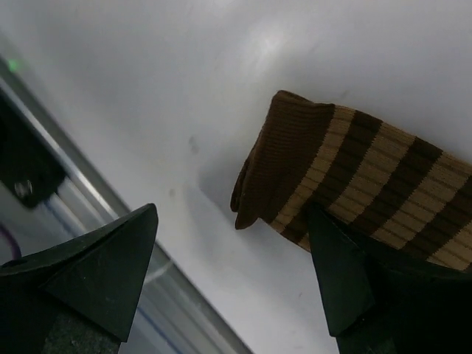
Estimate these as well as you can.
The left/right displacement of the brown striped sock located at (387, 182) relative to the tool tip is 67 millimeters to the right.
